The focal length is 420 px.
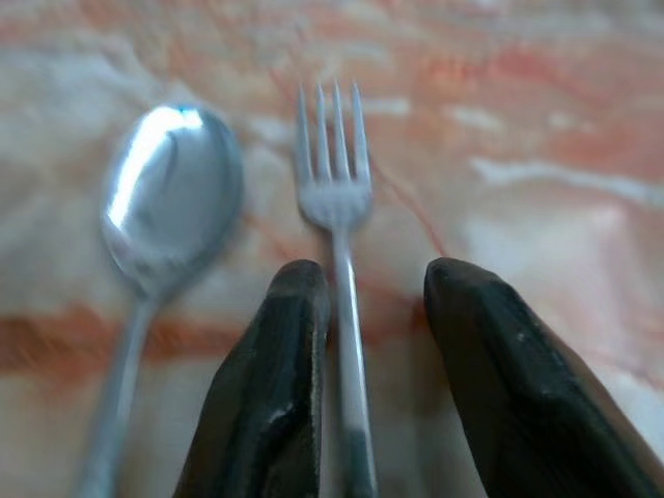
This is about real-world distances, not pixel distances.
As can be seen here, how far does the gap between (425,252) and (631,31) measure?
17.0cm

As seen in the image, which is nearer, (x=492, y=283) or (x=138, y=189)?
(x=492, y=283)

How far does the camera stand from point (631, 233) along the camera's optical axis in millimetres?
126

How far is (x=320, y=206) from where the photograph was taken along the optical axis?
5.25 inches

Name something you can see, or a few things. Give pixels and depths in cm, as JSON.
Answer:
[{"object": "spoon", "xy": [167, 213], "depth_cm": 11.8}]

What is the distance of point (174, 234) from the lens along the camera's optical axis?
11.7 centimetres

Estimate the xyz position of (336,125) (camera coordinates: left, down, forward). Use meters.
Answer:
(-0.003, -0.044, 0.159)

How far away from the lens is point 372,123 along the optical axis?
15.9 cm

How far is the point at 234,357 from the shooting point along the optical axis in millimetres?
69

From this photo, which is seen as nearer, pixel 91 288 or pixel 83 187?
pixel 91 288

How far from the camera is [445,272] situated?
0.101 meters

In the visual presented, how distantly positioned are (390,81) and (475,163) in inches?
2.23

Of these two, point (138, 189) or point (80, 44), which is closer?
point (138, 189)

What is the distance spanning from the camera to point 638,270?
118 mm

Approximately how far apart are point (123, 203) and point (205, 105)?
0.226ft

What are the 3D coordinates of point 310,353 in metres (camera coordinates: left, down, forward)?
(0.003, 0.018, 0.069)

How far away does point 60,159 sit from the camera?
0.503 feet

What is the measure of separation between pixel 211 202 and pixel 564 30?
189mm
